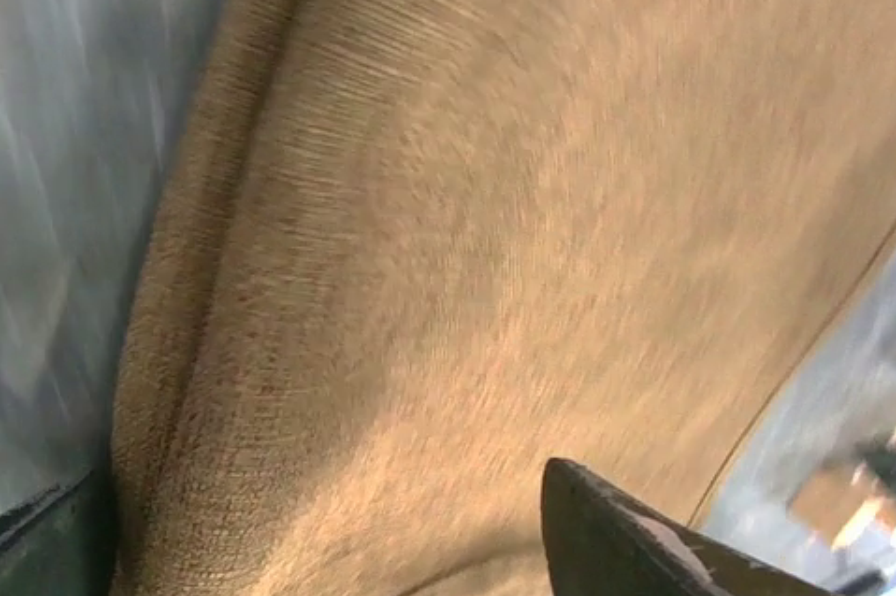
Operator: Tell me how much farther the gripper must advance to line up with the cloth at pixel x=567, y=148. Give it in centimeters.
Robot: It's 5.4 cm.
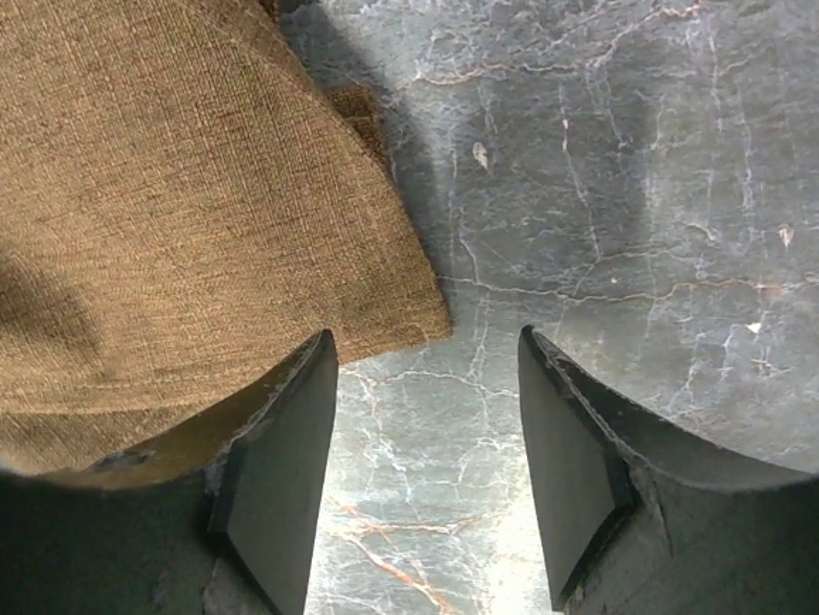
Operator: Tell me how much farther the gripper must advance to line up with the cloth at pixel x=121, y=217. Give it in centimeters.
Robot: It's 2.5 cm.
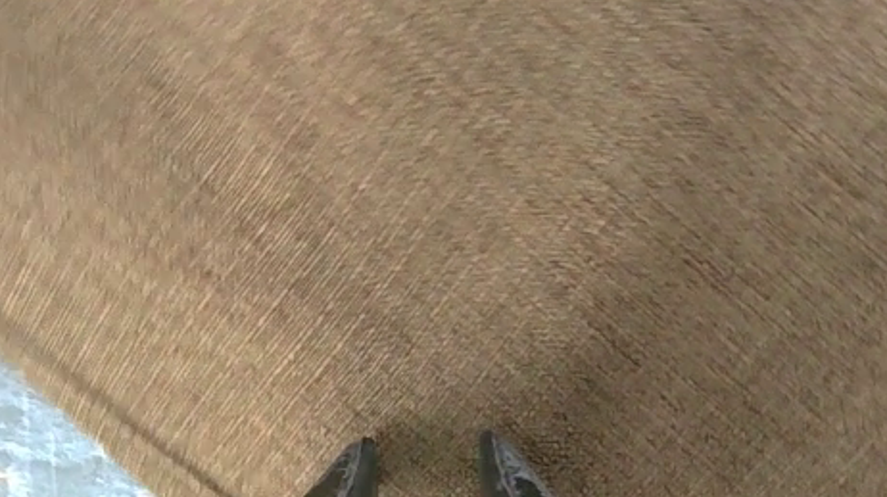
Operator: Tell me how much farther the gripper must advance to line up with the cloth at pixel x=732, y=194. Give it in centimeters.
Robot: It's 2.7 cm.
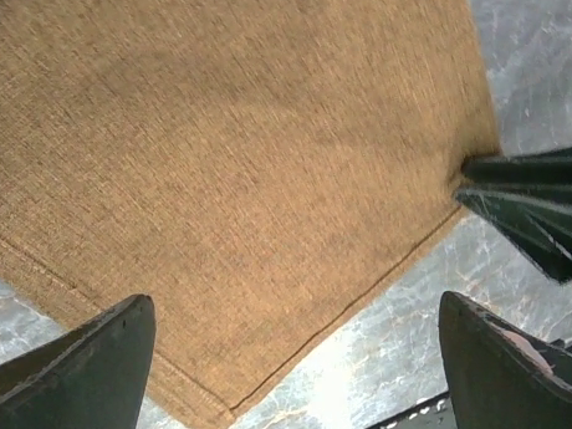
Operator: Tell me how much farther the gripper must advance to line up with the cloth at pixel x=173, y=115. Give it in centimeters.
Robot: It's 9.9 cm.
